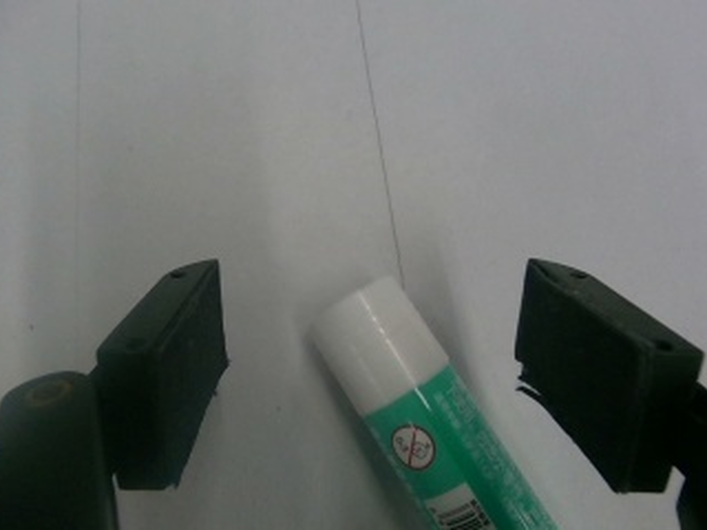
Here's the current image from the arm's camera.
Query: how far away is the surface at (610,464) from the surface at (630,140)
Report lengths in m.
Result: approximately 0.114m
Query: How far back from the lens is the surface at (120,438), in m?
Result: approximately 0.066m
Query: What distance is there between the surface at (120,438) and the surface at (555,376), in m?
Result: approximately 0.074m
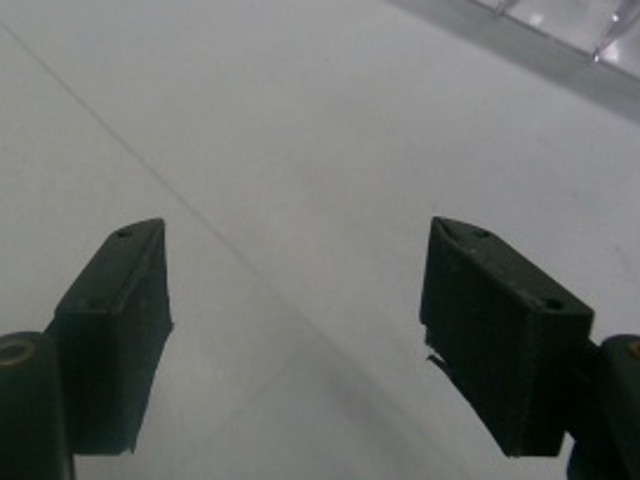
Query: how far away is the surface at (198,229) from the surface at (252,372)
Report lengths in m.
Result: approximately 0.053m
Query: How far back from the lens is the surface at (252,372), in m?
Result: approximately 0.150m
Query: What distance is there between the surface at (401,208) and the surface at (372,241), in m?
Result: approximately 0.017m
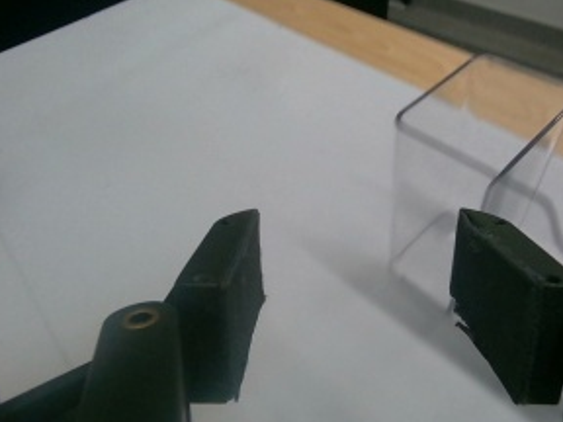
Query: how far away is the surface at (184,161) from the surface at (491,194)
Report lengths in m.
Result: approximately 0.228m
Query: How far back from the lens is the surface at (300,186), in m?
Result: approximately 0.283m
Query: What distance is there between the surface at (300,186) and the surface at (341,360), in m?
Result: approximately 0.121m
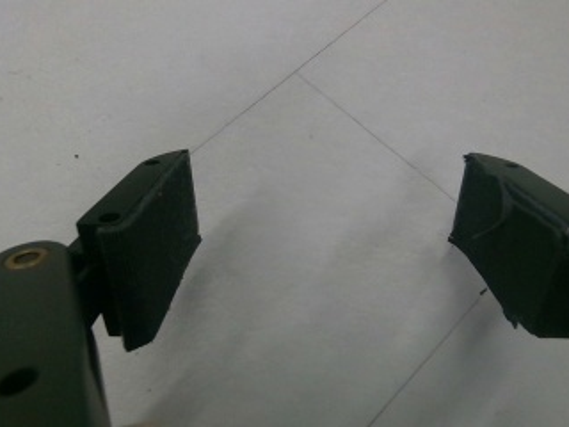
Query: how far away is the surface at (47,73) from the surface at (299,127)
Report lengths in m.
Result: approximately 0.097m
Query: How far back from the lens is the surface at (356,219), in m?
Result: approximately 0.114m
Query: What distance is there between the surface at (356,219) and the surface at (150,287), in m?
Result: approximately 0.061m
